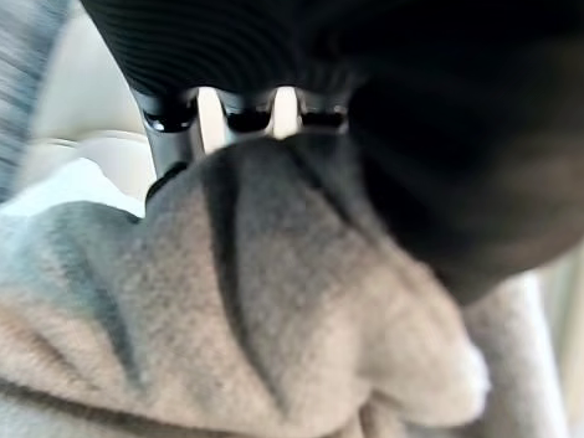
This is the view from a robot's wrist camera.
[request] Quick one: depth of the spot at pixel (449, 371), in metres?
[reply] 0.060
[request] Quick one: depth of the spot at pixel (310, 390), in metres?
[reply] 0.061
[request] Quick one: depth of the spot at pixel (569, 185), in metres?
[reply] 0.050
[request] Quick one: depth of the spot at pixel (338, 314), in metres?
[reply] 0.061
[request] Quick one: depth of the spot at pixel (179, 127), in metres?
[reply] 0.133
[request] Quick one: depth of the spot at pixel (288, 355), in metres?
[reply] 0.061
